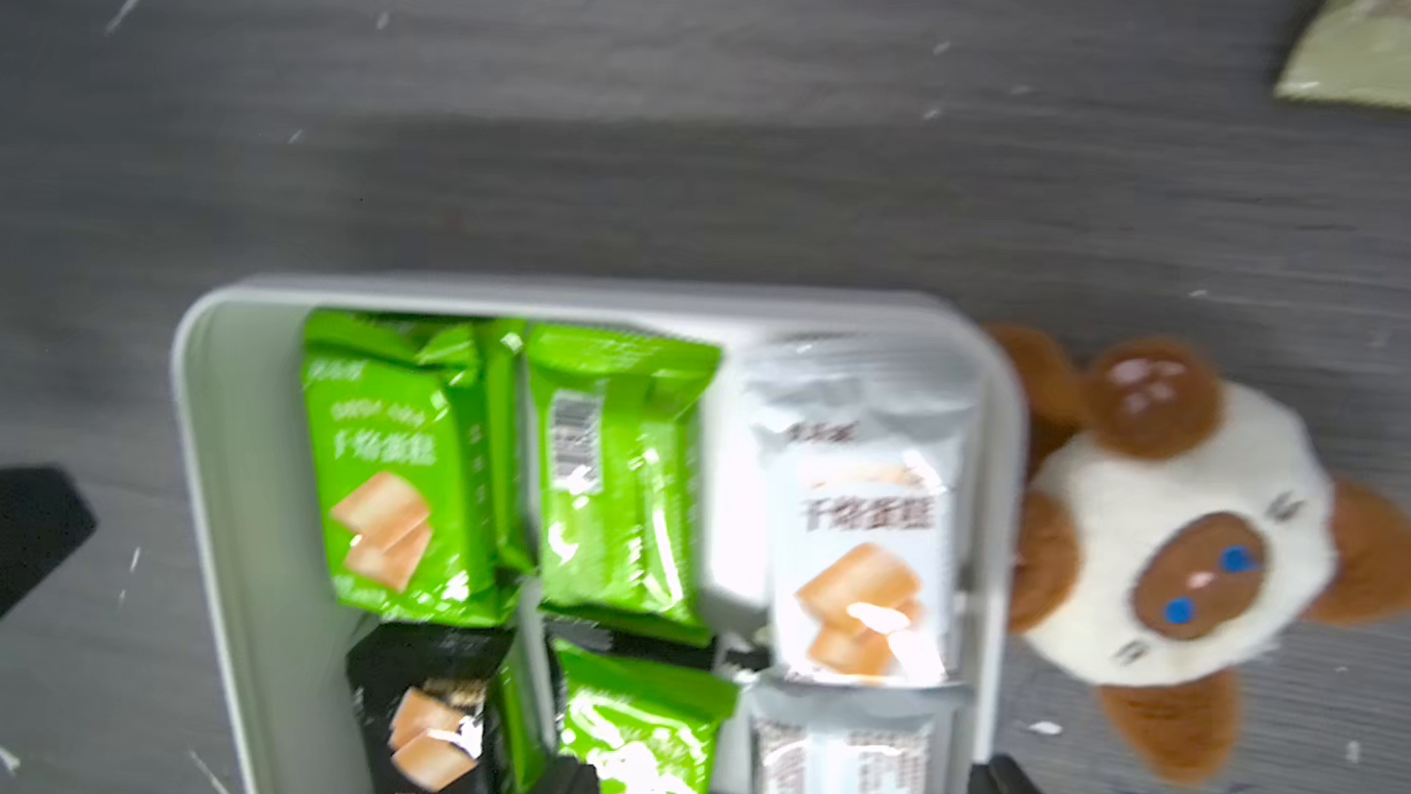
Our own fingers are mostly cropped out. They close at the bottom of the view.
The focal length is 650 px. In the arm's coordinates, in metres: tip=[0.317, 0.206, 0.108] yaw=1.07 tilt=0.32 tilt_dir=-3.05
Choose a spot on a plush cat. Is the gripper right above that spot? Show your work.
Plush cat: at (1193, 534)
Spot straight below the gripper: (854, 591)
Error right in the picture: about 0.072 m
Error up in the picture: about 0.018 m
Picture right, in the arm's axes = (cos(yaw), sin(yaw)) = (cos(1.07), sin(1.07)) = (0.480, 0.877)
Picture up, in the arm's axes = (-sin(yaw), cos(yaw)) = (-0.877, 0.480)
Move = error right * picture right + error up * picture up = 0.072 * (0.480, 0.877) + 0.018 * (-0.877, 0.480) = (0.019, 0.072) m
Goal = tip + move = (0.317, 0.206) + (0.019, 0.072) = (0.336, 0.278) m
Length of the move = sqrt(0.019^2 + 0.072^2) = 0.074 m
Lined up (within 0.02 m)? 0.074 >= 0.02, so no
